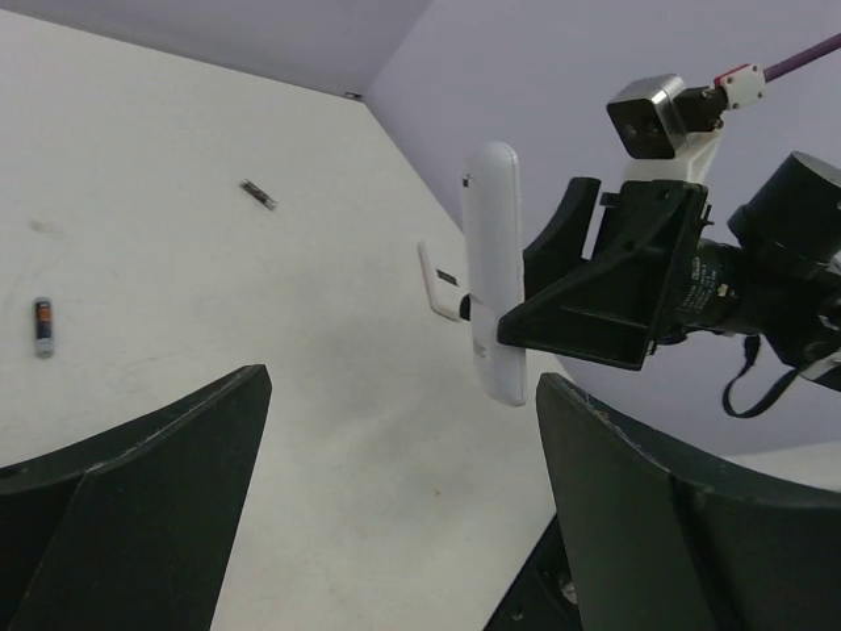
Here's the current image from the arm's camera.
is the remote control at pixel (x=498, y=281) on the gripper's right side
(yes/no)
Yes.

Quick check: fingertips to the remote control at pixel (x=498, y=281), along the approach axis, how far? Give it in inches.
4.0 in ahead.

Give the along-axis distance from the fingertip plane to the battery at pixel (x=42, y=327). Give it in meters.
Something like 0.117 m.

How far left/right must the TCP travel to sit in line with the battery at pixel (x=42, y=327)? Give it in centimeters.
Around 23.4 cm to the left.

